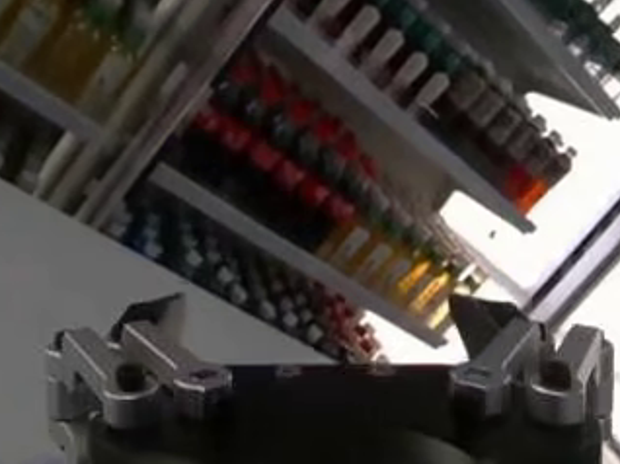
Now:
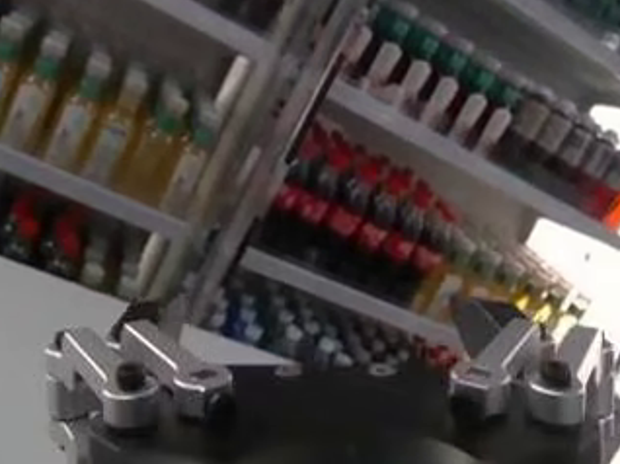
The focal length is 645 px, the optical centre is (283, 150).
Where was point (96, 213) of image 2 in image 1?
[7, 98]
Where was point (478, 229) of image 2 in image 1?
[395, 188]
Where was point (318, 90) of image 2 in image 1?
[260, 14]
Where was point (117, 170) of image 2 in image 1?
[35, 56]
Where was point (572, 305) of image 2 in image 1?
[469, 277]
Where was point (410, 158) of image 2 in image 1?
[342, 106]
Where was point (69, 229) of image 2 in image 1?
out of view
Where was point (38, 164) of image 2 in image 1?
out of view
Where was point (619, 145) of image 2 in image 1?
[544, 132]
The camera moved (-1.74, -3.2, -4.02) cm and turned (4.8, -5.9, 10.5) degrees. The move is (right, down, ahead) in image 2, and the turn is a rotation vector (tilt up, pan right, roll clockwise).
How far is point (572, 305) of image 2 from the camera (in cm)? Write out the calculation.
Match in image 1: (469, 277)
Lens distortion: small
Corrected for the turn = (469, 277) rotated by (-4.8, 5.9, -10.5) degrees = (574, 295)
Parallax in y = 295 - 305 = -10 px
Pixels from centre = 295 - 150 = 145 px
Depth = (focal length × move down - pixels from centre × move ahead) / parallax = (645 × (-3.2) - 145 × (-4.02)) / (-10) = (-2064 - (-582.9)) / (-10) = -1481.1 / (-10) = 148.1 cm
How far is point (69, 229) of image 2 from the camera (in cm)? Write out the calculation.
Match in image 1: out of view, so can't triangulate
Depth by eye ≈ 120.0 cm
